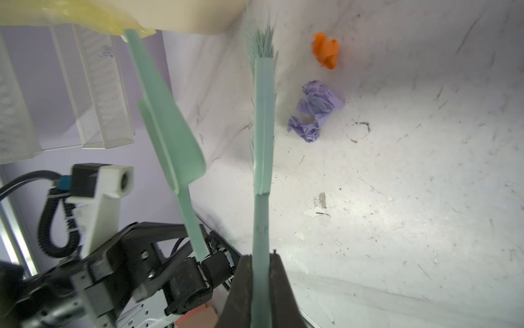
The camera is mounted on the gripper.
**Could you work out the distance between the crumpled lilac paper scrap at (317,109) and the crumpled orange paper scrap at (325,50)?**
approx 51 mm

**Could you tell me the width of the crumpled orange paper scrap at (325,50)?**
The crumpled orange paper scrap at (325,50): about 25 mm.

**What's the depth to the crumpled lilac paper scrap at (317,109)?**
194 mm or so.

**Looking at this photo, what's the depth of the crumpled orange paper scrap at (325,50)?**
About 172 mm from the camera.

